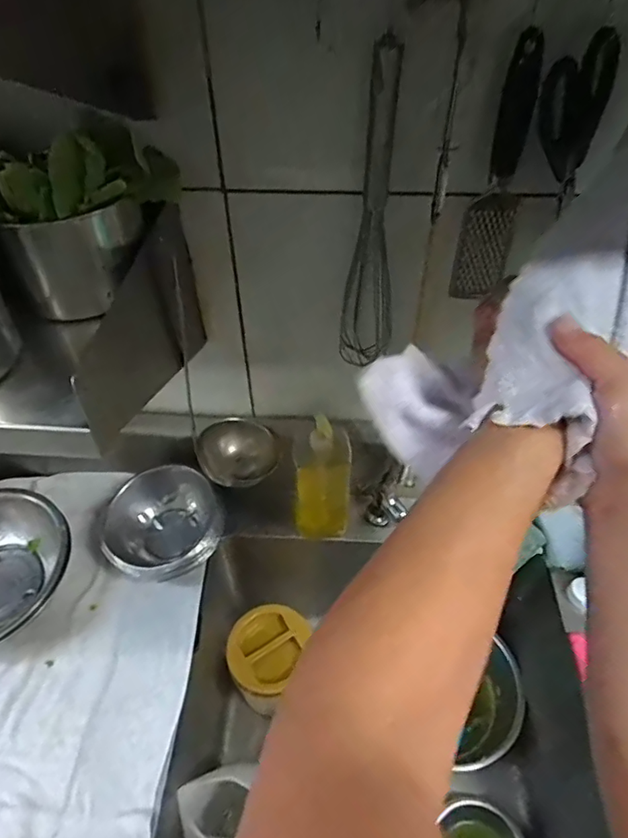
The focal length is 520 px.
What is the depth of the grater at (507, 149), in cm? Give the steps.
Opposite edges: (528, 27), (473, 299)
True span ≈ 27.1 cm
Span in the image = √((528 − 473)² + (299 − 27)²) = 278 px
Depth = focal length × true span / span in the image = 520 × 27.1 / 278 = 50.7 cm
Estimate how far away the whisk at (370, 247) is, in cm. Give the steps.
Opposite edges: (376, 40), (363, 366)
True span ≈ 35.0 cm
Span in the image = √((376 − 363)² + (366 − 40)²) = 326 px
Depth = focal length × true span / span in the image = 520 × 35.0 / 326 = 55.8 cm
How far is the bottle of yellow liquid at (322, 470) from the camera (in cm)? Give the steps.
Opposite edges: (322, 415), (322, 539)
True span ≈ 17.6 cm
Span in the image = 539 − 415 = 124 px
Depth = focal length × true span / span in the image = 520 × 17.6 / 124 = 73.8 cm
